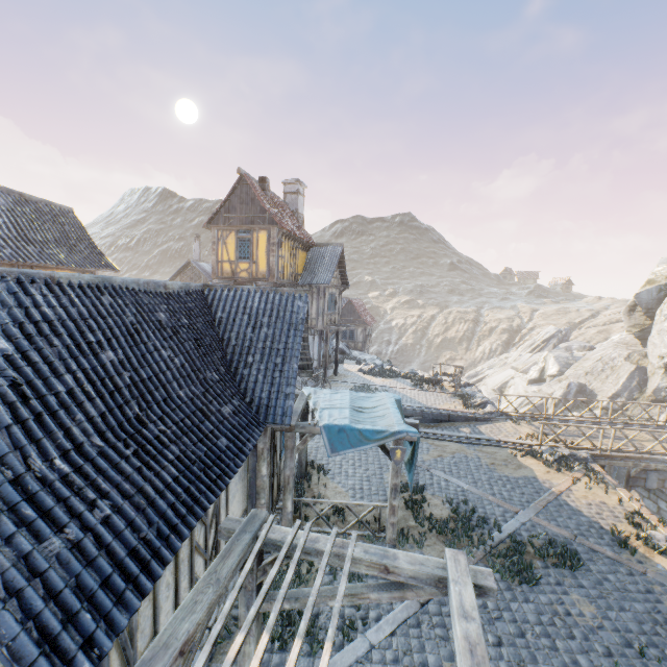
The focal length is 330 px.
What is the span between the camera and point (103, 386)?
14.8ft

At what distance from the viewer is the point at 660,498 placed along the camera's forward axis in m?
15.0

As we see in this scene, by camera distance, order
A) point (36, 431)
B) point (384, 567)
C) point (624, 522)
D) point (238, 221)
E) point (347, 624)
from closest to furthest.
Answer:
point (36, 431)
point (384, 567)
point (347, 624)
point (624, 522)
point (238, 221)

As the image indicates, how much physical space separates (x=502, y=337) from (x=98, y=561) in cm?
6873

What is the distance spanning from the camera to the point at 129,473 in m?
3.86

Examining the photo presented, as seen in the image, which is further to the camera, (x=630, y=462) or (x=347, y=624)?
(x=630, y=462)

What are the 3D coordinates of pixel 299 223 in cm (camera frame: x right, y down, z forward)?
(-253, -821, 2491)

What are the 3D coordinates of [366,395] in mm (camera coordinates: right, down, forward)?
(1103, 2083, 11203)

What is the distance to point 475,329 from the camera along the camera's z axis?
226ft

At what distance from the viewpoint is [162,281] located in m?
7.52

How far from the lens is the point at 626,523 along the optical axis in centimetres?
998

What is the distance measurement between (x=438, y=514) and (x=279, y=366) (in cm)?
665

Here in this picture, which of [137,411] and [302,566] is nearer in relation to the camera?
[137,411]

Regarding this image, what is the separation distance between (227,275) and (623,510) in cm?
2011

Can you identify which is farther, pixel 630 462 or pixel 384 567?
pixel 630 462

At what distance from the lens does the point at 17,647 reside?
224 centimetres

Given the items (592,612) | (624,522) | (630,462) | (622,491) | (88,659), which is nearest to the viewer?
(88,659)

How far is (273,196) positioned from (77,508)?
22.0 m

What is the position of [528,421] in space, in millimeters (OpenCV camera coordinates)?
(10263, 4625, 17516)

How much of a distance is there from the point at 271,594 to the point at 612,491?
12830 millimetres

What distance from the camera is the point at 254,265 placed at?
19.2m

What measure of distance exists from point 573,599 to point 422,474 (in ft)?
17.5

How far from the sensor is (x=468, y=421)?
18.6m
